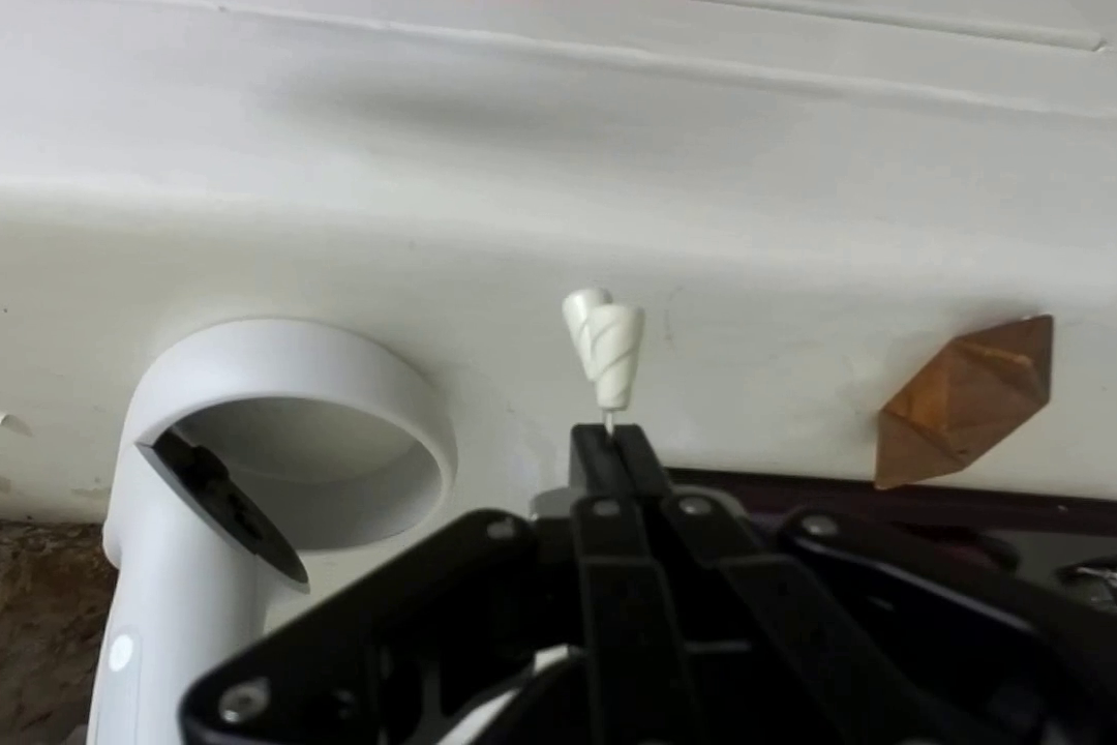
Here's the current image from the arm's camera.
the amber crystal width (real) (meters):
0.031
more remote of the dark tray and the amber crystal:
dark tray
